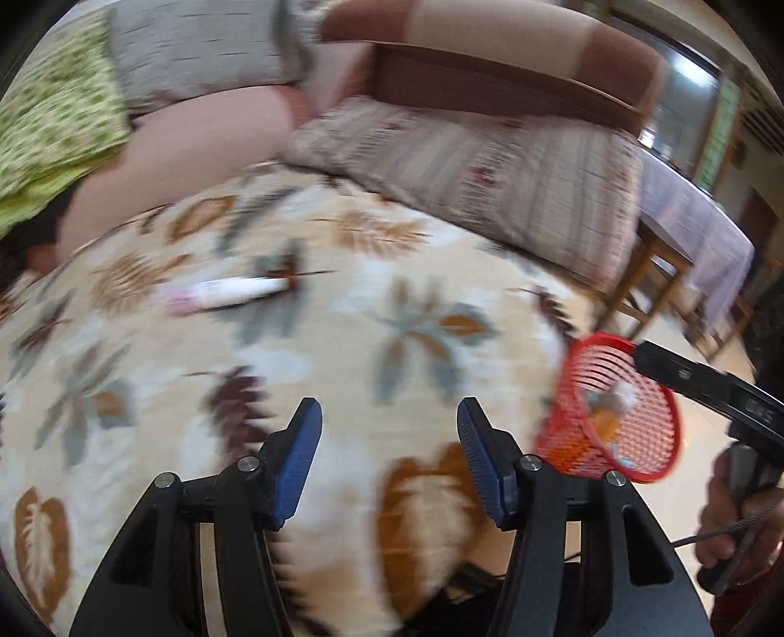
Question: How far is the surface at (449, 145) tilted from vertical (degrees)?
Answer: 65

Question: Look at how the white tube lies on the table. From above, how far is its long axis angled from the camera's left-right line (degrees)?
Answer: 15

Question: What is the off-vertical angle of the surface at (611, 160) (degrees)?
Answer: 45

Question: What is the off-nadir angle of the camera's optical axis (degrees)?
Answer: 44

